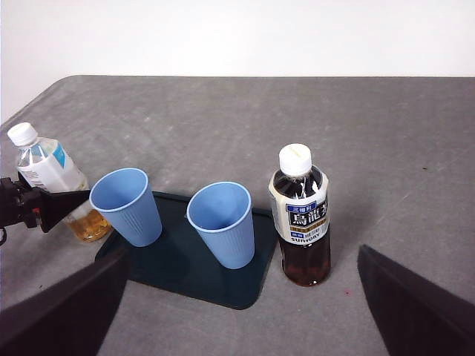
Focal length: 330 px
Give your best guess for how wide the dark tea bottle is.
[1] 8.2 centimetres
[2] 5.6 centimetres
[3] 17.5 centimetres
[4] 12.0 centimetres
2
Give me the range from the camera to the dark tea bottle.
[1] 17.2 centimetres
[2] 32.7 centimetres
2
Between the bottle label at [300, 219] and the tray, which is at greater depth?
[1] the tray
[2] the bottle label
1
